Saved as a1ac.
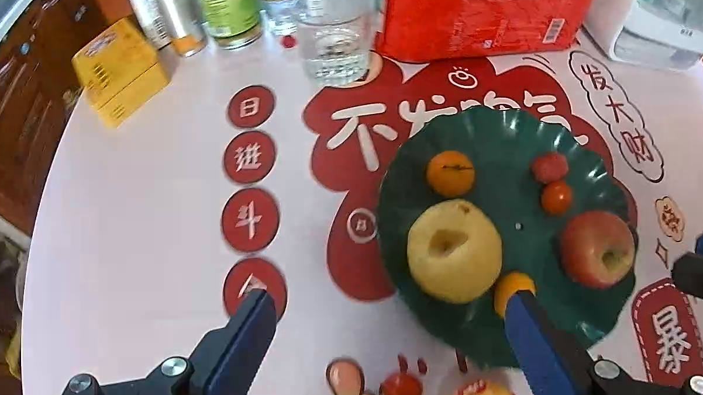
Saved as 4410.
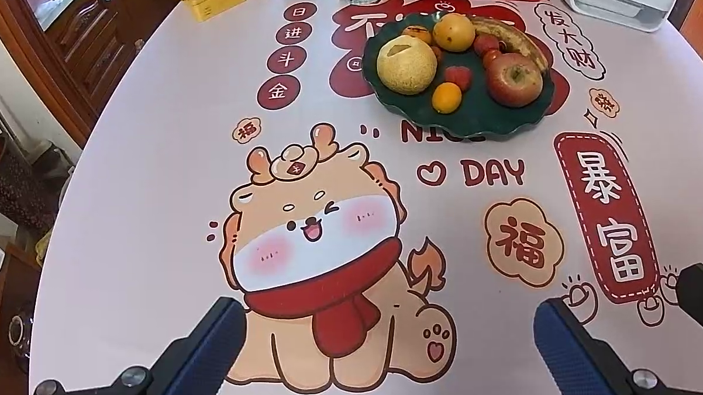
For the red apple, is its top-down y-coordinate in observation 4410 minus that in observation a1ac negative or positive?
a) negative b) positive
a) negative
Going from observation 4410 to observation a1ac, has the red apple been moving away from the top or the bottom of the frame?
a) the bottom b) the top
b) the top
